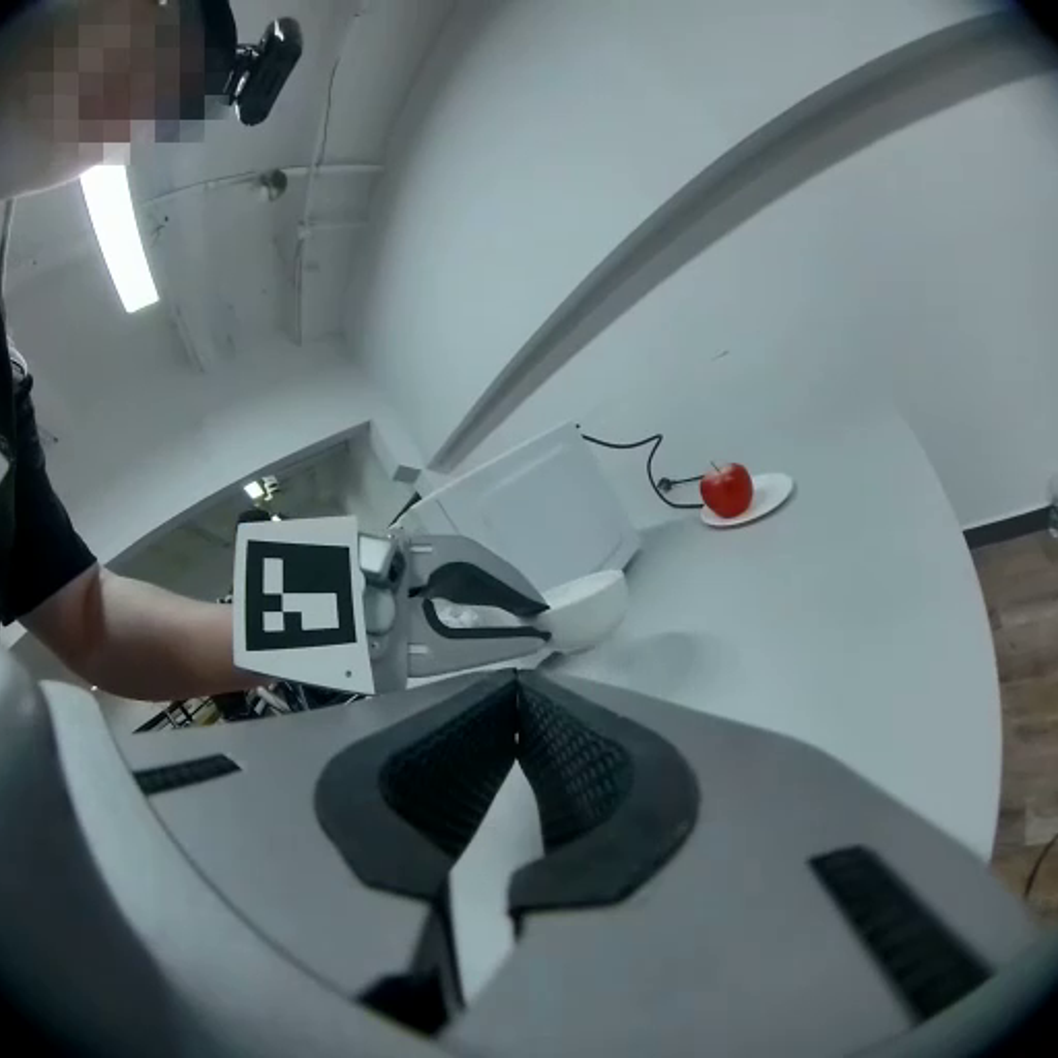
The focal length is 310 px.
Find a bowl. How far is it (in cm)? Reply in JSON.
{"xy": [585, 608], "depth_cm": 21.5}
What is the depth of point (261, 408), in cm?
209.4
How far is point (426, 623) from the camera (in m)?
0.19
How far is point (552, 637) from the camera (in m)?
0.22
